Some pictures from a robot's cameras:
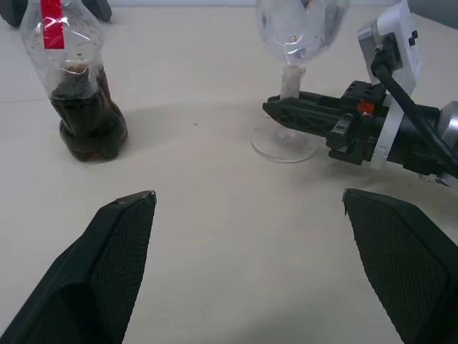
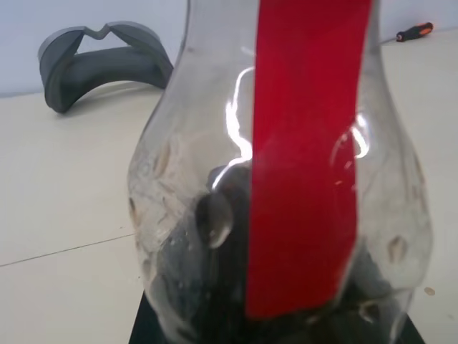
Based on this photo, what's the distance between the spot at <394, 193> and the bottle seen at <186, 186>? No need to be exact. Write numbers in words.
Twelve centimetres
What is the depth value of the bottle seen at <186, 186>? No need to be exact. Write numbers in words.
Seventeen centimetres
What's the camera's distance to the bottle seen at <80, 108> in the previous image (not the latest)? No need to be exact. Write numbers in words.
Twenty-two centimetres
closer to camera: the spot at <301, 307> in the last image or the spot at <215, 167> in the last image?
The spot at <301, 307> in the last image
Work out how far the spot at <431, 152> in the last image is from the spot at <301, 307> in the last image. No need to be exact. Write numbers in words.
Twenty-one centimetres
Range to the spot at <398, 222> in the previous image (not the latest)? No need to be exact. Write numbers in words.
Seven centimetres
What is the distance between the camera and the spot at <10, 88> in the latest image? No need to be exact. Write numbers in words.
Forty-five centimetres
